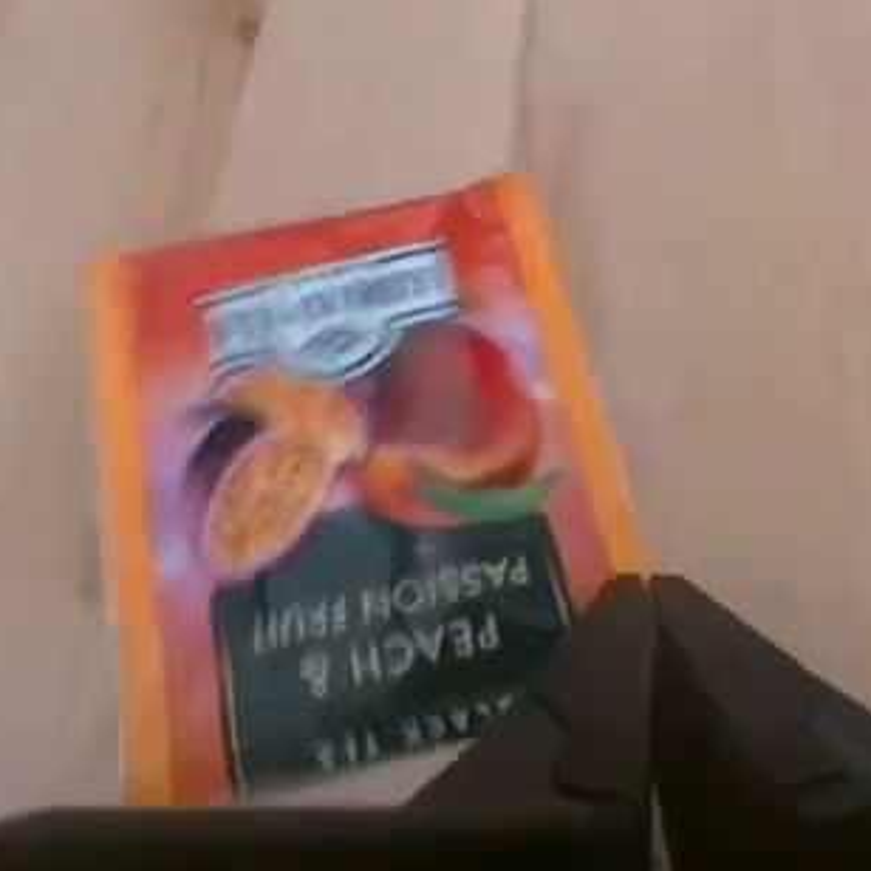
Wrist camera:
**What's the grasp width for the large orange sachet?**
approx. 65 mm

**Looking at this photo, what's the depth of the large orange sachet?**
approx. 113 mm

